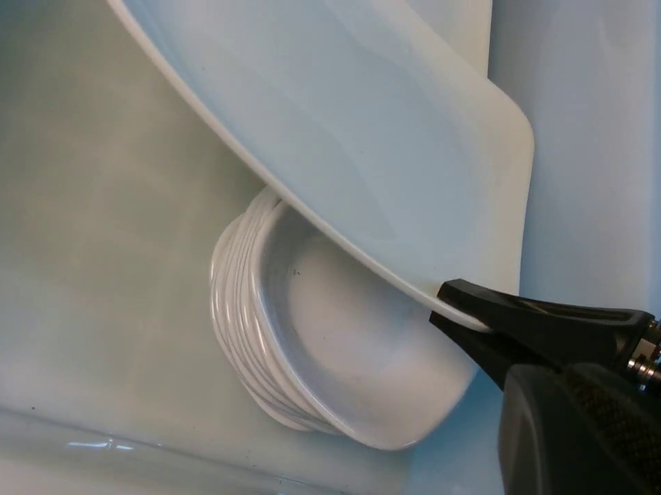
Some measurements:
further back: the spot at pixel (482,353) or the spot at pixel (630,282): The spot at pixel (630,282).
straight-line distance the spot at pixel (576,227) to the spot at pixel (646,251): 4.2 cm.
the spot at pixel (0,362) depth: 28.4 cm.
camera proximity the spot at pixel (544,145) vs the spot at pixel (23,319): The spot at pixel (23,319).
